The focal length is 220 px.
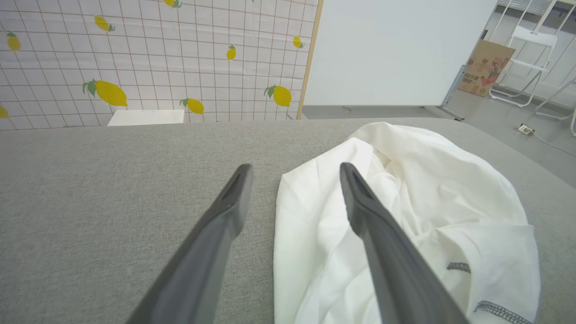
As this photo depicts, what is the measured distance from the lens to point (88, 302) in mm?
139

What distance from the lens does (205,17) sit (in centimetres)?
66.8

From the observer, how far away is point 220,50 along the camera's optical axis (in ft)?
2.42

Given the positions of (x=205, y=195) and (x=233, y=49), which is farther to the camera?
(x=233, y=49)

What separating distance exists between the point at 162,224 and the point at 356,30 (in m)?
1.16

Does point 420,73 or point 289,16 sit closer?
point 289,16

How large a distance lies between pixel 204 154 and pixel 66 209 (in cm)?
14.2

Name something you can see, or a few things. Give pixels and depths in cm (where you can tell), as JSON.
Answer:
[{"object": "white folding chair", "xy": [526, 58]}, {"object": "garment", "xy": [428, 203]}, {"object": "cardboard box", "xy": [488, 68], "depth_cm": 193.8}]

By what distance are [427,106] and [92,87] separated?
183.5cm

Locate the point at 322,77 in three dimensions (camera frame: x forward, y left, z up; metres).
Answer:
(1.140, -0.183, 0.398)

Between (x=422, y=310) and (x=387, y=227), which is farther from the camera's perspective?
(x=387, y=227)

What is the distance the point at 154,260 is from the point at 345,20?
1.15 meters

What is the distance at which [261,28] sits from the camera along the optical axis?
0.73 meters

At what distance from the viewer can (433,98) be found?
150.3cm

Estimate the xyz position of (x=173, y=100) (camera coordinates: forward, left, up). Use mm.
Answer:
(785, 411, 193)

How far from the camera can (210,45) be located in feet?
2.36

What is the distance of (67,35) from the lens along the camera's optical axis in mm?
581

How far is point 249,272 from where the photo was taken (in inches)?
6.80
